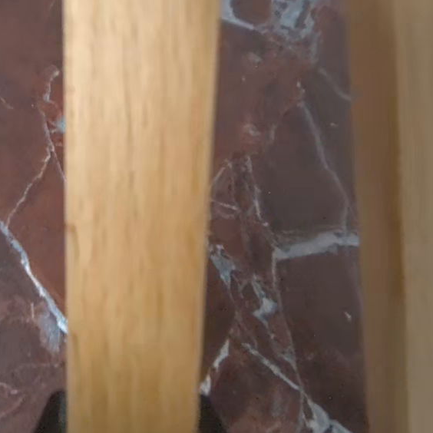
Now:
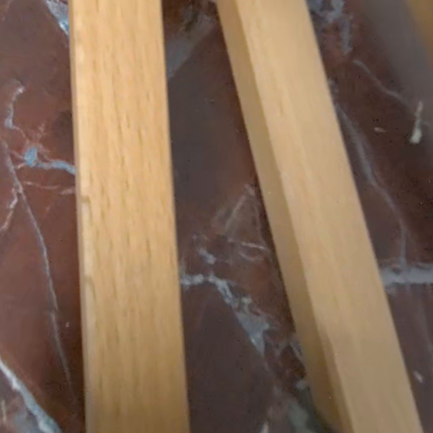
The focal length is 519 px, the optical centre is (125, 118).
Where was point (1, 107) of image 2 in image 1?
[41, 85]
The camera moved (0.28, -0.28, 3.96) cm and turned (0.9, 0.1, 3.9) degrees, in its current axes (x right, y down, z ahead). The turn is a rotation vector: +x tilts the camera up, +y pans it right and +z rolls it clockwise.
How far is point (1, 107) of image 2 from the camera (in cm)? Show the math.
Match in image 1: (41, 85)
Lens distortion: small
Corrected for the turn = (41, 85) rotated by (-0.9, -0.1, -3.9) degrees = (38, 99)
Parallax in x = 38 - 1 = 37 px
Pixels from centre = 38 - 125 = -87 px
Depth = (focal length · move right - pixels from centre · move ahead) / parallax = (519 · 0.28 - (-87) · 3.96) / 37 = (145.32 - (-344.52)) / 37 = 489.84 / 37 = 13.2 cm
